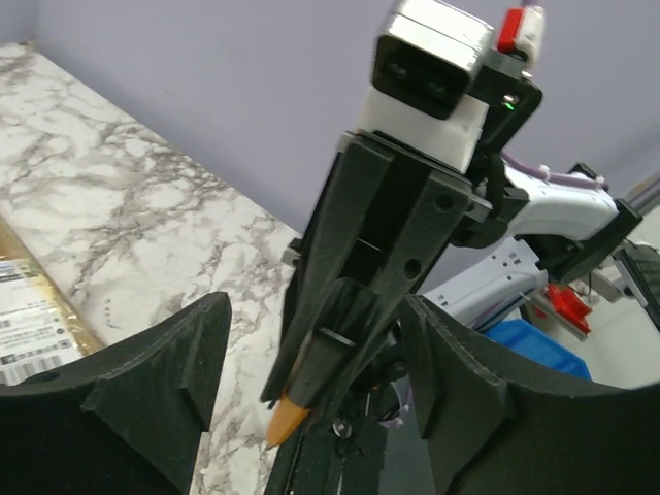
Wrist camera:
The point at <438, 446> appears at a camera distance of 10 centimetres.
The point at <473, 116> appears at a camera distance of 18 centimetres.
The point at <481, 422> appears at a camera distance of 7 centimetres.
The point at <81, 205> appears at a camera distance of 57 centimetres.
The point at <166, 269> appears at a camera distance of 58 centimetres.
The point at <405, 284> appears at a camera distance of 18 centimetres.
